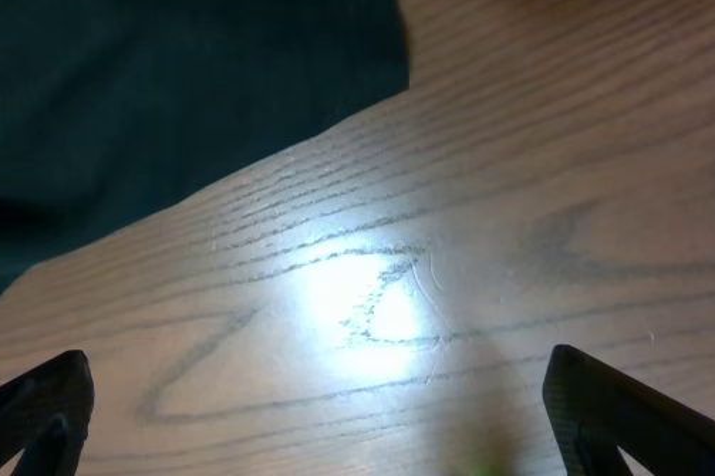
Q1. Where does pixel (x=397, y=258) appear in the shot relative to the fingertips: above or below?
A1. above

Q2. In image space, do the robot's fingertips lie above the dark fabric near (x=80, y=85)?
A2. no

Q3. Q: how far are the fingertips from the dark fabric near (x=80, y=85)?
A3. 6.7 in

